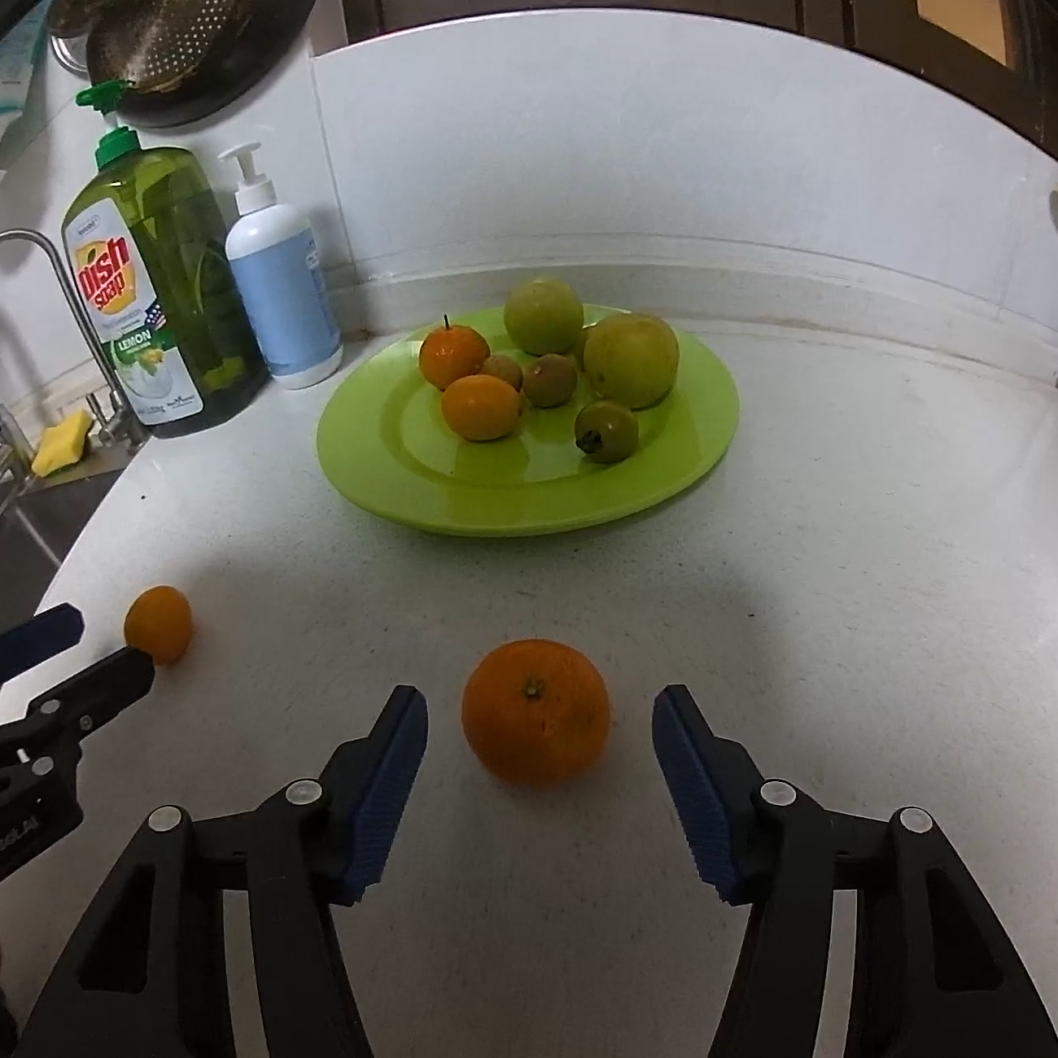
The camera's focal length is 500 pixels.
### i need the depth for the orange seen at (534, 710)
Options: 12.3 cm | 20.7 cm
12.3 cm

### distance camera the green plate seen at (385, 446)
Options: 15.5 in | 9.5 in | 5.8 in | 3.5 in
9.5 in

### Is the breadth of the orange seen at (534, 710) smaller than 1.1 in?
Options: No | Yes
No

